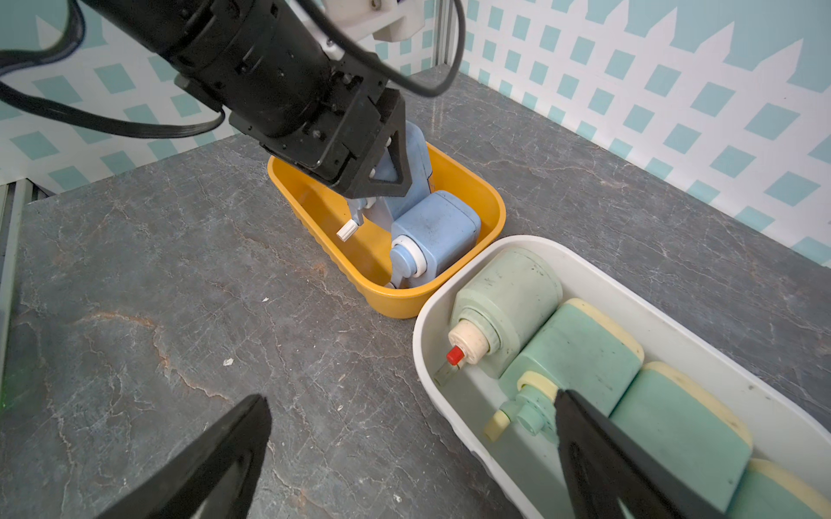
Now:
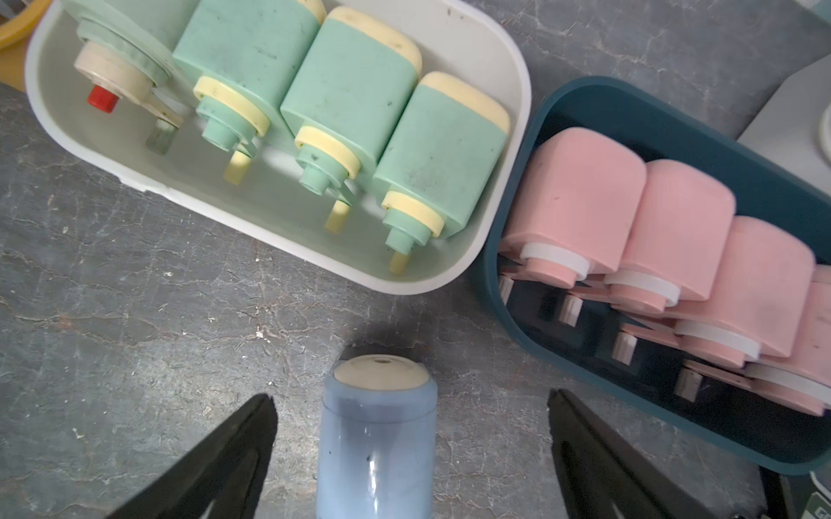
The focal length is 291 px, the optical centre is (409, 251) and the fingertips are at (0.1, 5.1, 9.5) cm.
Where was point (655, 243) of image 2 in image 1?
out of view
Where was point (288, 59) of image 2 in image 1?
[619, 393]
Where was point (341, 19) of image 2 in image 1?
[671, 378]
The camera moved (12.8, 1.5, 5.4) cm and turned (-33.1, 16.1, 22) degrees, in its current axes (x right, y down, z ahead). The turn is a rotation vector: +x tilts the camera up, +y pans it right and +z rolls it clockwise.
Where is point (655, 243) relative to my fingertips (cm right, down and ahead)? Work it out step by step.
In image 1: out of view, so can't triangulate
Estimated depth ≈ 15.4 cm
Right of the camera = (x − centre x) × depth / focal length = (655 − 409) × 15.4 / 291 = 13.0 cm
Down from the camera = (y − centre y) × depth / focal length = (243 − 251) × 15.4 / 291 = -0.4 cm
Offset = (right, down, depth) − fingertips = (13.0, -0.4, 15.4) − (0.1, 5.1, 9.5) = (12.9, -5.5, 5.9) cm
Is that point where the fingertips would close? no
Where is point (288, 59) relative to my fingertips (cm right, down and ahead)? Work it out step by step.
In image 1: (619, 393)
Lens distortion: small
Without the rotation = (619, 393) rotated by (33.1, -16.1, -22) degrees = (510, 152)
Parallax in x = 510 − 288 = 222 px
Pixels from centre = 510 − 409 = 101 px
Depth = (focal length × move right − pixels from centre × move ahead) / parallax = (291 × 12.8 − 101 × 5.4) / 222 = (3724.8 − 545.4) / 222 = 3179.4 / 222 = 14.3 cm
Right of the camera ≈ -6.0 cm
Down from the camera ≈ -8.8 cm
Offset = (right, down, depth) − fingertips = (-6.0, -8.8, 14.3) − (0.1, 5.1, 9.5) = (-6.1, -13.9, 4.8) cm
Is that point where the fingertips would close? no
